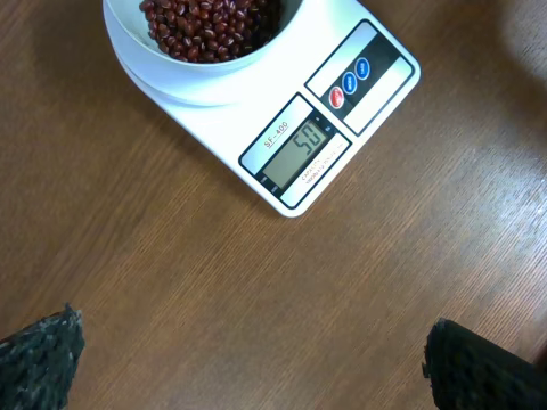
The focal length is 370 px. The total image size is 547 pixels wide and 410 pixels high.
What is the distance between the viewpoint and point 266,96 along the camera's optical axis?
0.266 m

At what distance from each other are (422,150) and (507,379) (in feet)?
0.813

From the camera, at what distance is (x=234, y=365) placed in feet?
0.937

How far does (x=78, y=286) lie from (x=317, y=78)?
9.50 inches

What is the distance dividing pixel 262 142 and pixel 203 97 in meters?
0.052

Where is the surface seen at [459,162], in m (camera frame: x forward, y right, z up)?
(0.296, 0.147, 0.034)

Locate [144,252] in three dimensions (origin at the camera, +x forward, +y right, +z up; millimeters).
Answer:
(284, -101, -37)

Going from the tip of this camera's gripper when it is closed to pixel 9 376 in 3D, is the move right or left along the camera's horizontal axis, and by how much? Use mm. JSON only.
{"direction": "left", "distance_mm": 45}

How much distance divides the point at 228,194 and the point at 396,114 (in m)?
0.146

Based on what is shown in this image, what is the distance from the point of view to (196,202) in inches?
11.28

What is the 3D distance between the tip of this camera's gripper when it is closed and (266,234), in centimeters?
19.4

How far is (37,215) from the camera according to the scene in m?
0.281

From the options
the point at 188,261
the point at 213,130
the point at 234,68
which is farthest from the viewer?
the point at 188,261

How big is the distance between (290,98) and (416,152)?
0.110 meters

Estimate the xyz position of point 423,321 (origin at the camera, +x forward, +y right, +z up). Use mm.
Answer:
(293, 117, -92)

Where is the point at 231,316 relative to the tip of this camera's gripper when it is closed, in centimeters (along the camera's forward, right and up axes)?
(19.1, -2.8, -5.2)

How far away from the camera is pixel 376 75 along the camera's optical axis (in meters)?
0.276

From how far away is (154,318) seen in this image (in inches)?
11.17

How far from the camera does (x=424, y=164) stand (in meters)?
0.295

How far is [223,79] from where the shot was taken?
24.9 centimetres

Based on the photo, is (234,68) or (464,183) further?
(464,183)

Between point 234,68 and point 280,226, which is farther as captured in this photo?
point 280,226

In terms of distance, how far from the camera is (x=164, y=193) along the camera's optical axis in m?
0.286

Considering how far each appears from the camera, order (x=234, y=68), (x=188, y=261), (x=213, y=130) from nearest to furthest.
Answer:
(x=234, y=68) < (x=213, y=130) < (x=188, y=261)

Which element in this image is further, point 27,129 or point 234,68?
point 27,129

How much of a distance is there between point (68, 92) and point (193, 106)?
0.107 m

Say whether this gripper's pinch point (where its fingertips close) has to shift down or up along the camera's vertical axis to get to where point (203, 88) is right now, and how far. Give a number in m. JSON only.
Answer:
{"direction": "up", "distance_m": 0.113}
